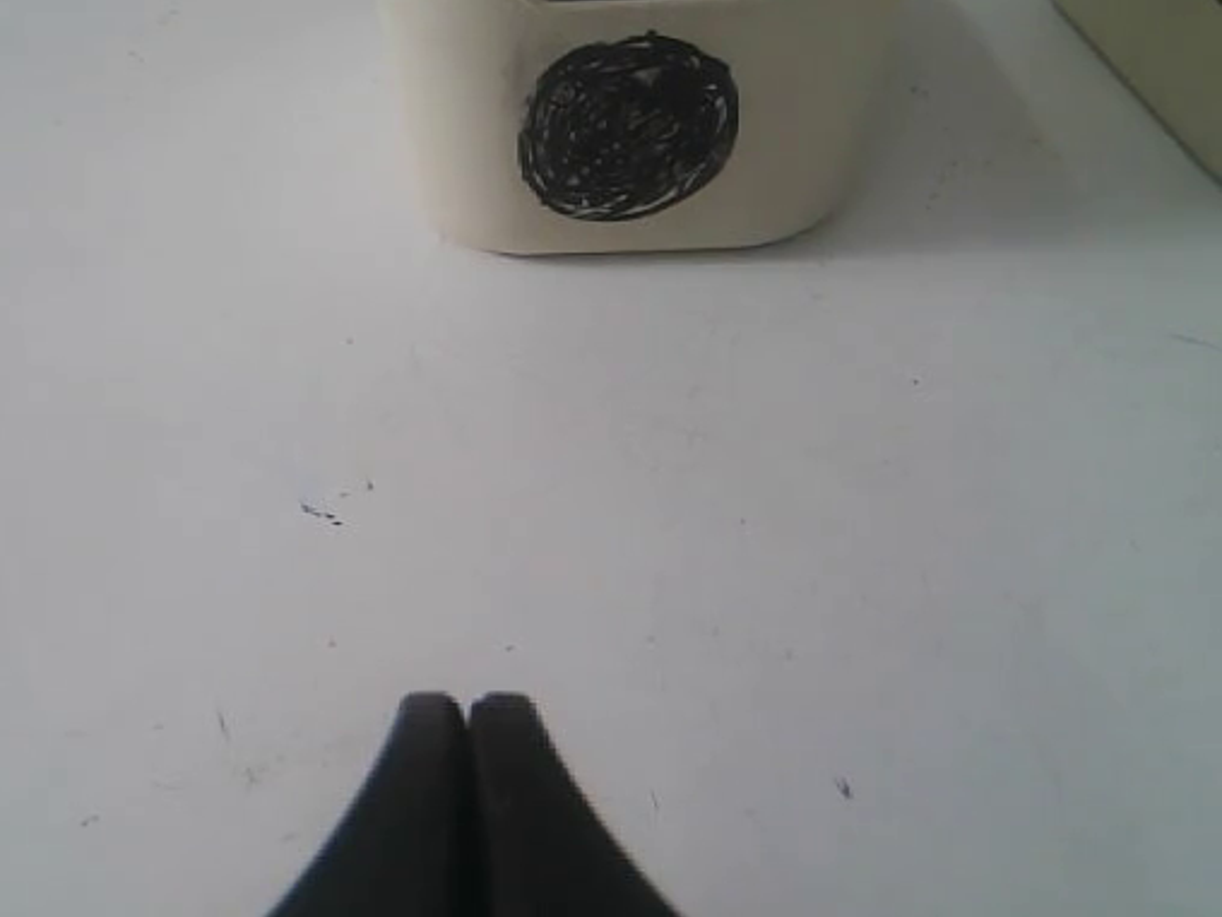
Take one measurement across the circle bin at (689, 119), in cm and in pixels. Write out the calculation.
Physical size: about 14.2 cm
Edge pixels: (402, 96), (871, 96)
Size in pixels = 871 - 402 = 469 px
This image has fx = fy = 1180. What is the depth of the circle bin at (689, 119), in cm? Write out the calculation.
Distance = focal length * physical size / size in pixels = 1180 * 14.2 / 469 = 35.7 cm
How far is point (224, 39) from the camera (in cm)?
54.5
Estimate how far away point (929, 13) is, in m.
0.53
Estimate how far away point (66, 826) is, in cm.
25.3
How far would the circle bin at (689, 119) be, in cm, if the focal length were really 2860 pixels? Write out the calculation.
Distance = focal length * physical size / size in pixels = 2860 * 14.2 / 469 = 86.6 cm
